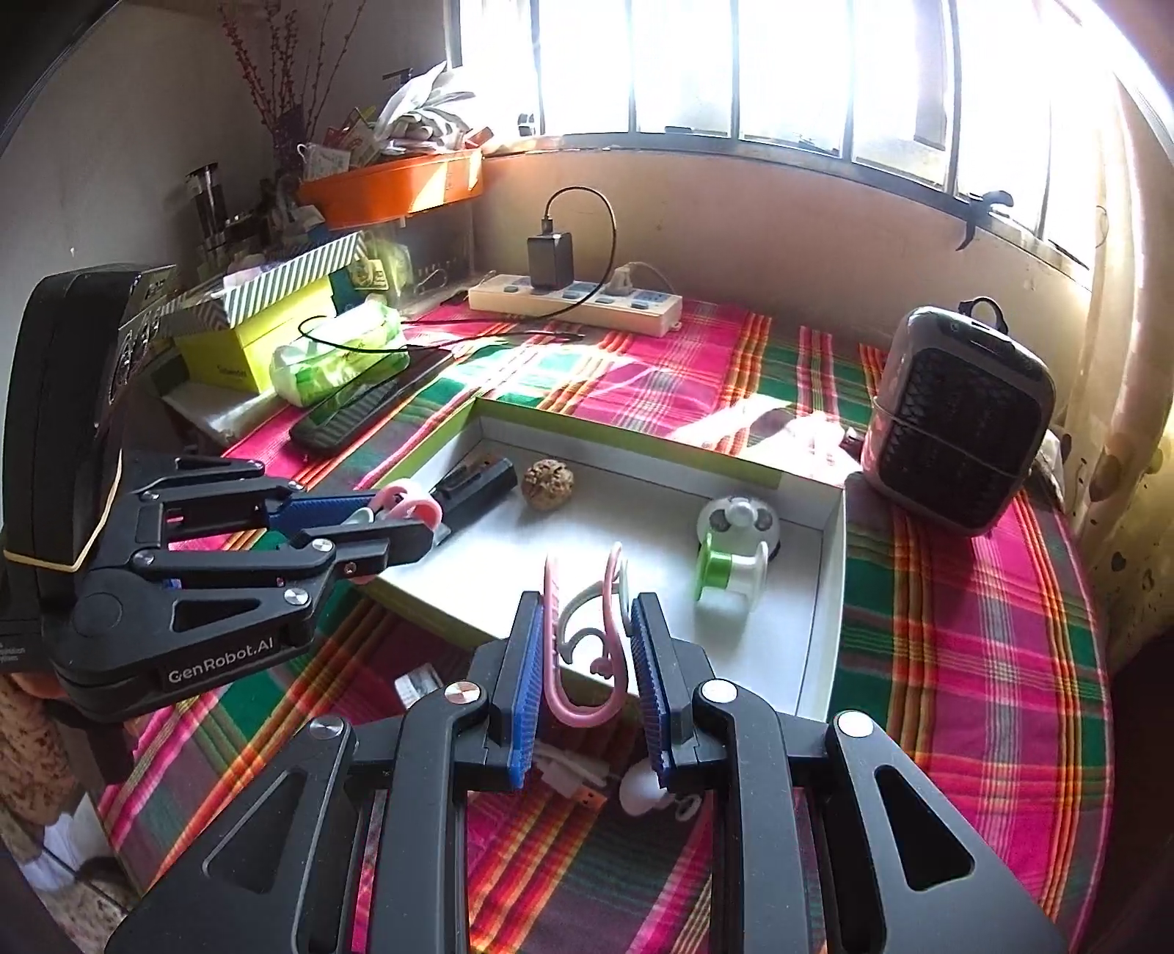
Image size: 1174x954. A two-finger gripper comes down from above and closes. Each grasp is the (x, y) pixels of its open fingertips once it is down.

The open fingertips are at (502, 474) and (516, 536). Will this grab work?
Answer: No

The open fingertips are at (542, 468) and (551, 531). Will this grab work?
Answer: Yes

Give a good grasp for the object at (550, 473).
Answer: [[508, 511], [588, 481]]

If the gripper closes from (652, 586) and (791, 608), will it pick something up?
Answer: Yes

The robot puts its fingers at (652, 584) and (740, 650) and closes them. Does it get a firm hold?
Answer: No

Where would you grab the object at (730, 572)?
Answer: [[671, 571], [777, 608]]

